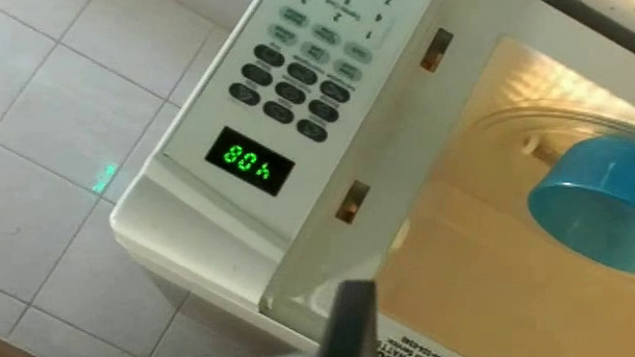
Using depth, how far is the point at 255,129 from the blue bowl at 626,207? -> roughly 22.8 centimetres
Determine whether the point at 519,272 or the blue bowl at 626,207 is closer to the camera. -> the blue bowl at 626,207
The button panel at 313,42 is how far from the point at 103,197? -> roughly 38.2 centimetres
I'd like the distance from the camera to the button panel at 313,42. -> roughly 40.1 centimetres
